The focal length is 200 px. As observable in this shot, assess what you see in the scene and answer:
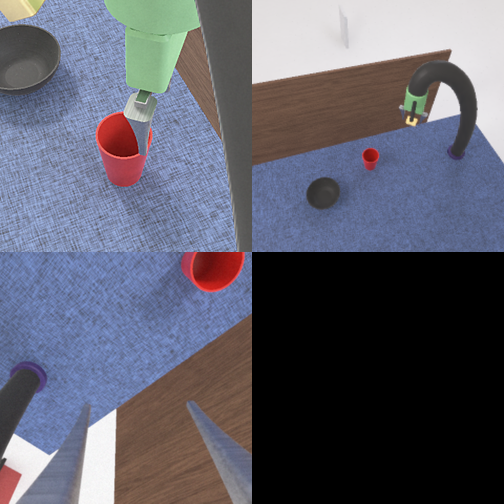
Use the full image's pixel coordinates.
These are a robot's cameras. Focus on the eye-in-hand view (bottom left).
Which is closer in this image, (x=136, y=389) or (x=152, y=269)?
(x=152, y=269)

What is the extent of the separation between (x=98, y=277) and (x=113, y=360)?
0.622 ft

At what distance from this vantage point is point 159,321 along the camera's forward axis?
464 millimetres

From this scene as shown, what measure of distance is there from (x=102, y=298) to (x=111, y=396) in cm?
26.0

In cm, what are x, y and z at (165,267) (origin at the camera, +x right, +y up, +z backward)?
(7.9, 22.1, -40.9)

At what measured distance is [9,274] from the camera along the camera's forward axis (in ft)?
1.328

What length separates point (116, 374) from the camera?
1.749 feet

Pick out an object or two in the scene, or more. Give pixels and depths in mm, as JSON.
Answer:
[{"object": "cup", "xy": [212, 268], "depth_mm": 390}]

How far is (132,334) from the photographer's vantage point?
1.570 ft

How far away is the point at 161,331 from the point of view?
1.561 ft

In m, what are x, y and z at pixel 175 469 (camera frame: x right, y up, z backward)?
(0.176, -0.326, -0.730)

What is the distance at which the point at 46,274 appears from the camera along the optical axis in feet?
1.338

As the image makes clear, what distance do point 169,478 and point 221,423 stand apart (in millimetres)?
269

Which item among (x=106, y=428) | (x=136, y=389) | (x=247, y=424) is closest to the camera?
(x=136, y=389)

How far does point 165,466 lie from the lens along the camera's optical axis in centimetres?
76.7

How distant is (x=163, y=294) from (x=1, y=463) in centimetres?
210.2

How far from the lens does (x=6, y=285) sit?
416mm

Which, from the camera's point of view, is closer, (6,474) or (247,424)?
(247,424)
